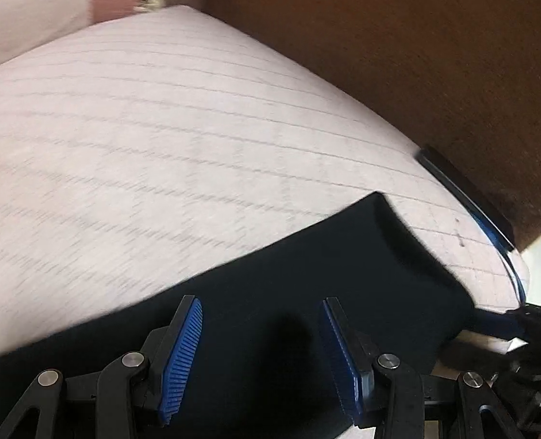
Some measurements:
Next: the black knit pants at (244, 305) or pixel (277, 105), which is closer to the camera? The black knit pants at (244, 305).
checking depth order, pixel (359, 67) or pixel (490, 218) nearer the camera? Pixel (490, 218).
Are the camera and pixel (119, 265) less than 0.3 m apart? Return a boolean. True
Which of pixel (140, 189) and pixel (110, 342) is at the front, depth-wise? Pixel (110, 342).
